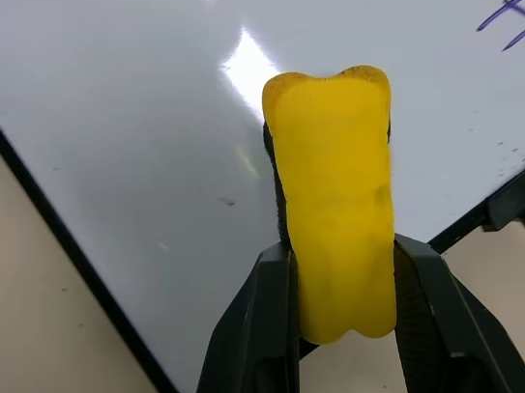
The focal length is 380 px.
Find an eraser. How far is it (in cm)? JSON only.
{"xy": [333, 180], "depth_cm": 9.1}
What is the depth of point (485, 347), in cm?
6.4
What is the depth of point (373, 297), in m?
0.091
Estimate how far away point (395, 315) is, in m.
0.092
